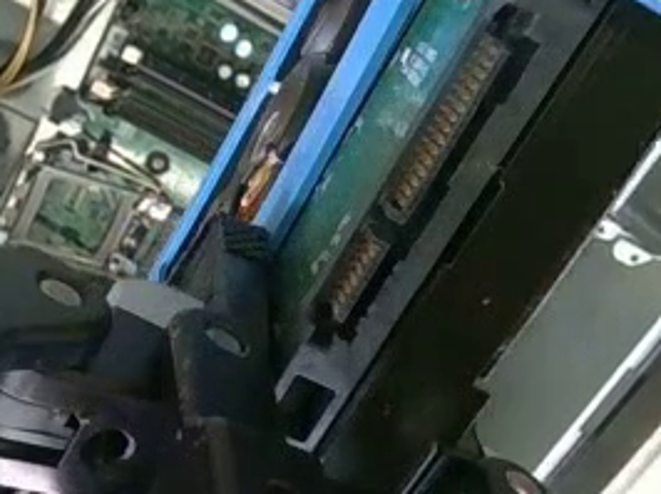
What distance is pixel <463, 485> from the camera at? A rough figure will do.
125 mm.
Could you estimate how far pixel <110, 487> is from the camera? A rough figure will do.
105 mm.
From the camera's point of view, is pixel <70, 304> more than 200 mm away?
Nope.
quick check: pixel <421, 405> or pixel <43, 306> closer to cam?
Pixel <43, 306>.
How far does pixel <565, 314> lie from the point of view of this shot? A rough figure will do.
473 mm.
Distance of pixel <555, 460> from the lens? A rough figure will do.
392 mm.
